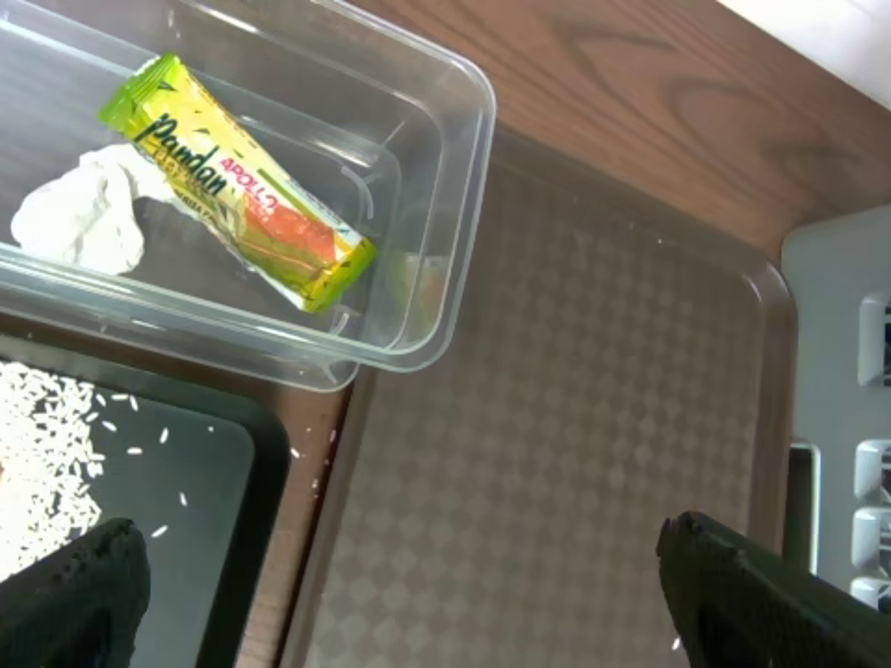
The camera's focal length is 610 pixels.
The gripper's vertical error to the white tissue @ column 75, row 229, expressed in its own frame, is 0.1 inches up.
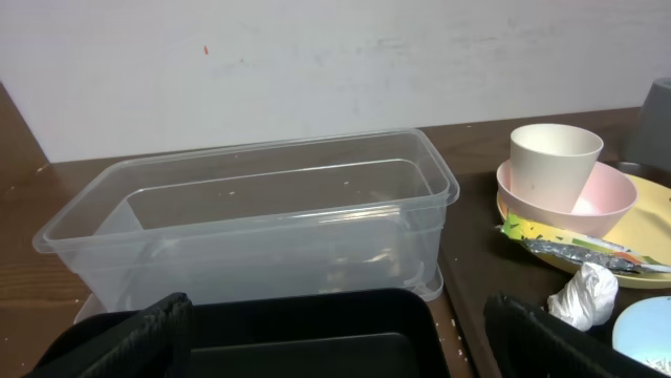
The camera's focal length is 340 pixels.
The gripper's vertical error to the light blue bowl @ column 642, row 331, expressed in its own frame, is 4.3 inches down.
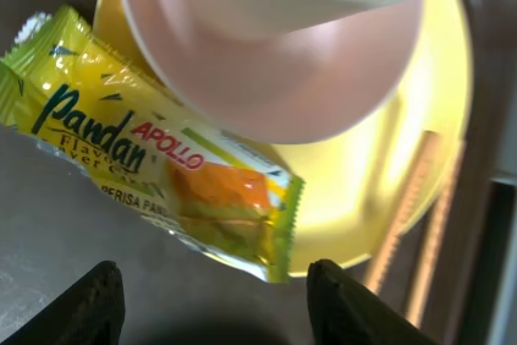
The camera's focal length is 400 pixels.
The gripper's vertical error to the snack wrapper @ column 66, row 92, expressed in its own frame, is 1.2 inches up.
